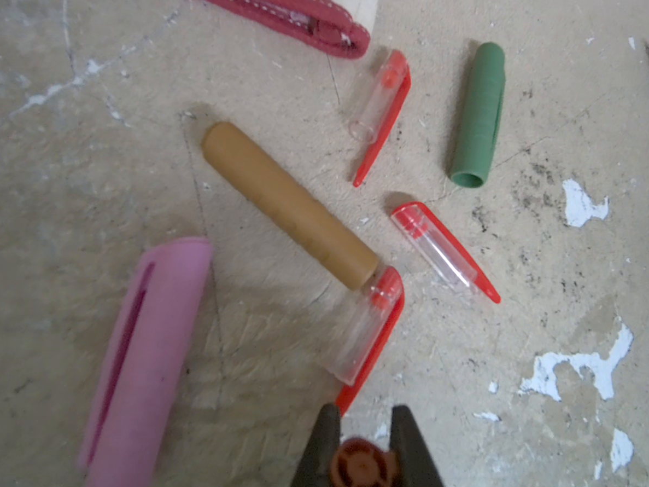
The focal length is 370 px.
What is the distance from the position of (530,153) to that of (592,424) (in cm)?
10.8

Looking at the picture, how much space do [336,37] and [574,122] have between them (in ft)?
0.408

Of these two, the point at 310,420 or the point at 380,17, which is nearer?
the point at 310,420

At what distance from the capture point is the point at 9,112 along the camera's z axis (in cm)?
10.1

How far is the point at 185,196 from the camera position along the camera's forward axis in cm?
11.1

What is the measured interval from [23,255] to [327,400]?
87 millimetres

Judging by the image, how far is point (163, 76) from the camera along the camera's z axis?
0.113 metres

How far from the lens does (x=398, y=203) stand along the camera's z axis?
0.425 feet

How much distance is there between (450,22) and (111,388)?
0.168 meters

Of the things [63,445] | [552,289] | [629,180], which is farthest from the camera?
[629,180]

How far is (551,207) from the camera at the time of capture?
0.151 meters

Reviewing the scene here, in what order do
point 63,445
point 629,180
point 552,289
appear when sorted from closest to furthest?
point 63,445
point 552,289
point 629,180

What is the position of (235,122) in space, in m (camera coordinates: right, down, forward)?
(-0.027, -0.036, 0.117)

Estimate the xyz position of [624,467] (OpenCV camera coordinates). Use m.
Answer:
(0.124, 0.086, 0.145)

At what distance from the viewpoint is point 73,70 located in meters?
0.106

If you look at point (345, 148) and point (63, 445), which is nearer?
point (63, 445)

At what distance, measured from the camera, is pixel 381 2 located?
13.9cm

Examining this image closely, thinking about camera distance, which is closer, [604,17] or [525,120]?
[525,120]

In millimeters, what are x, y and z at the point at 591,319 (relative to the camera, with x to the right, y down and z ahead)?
(116, 31, 150)

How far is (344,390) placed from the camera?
0.115 m

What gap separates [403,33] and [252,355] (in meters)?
0.124

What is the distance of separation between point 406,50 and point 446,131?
0.034m

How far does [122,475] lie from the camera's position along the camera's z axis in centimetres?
9.1
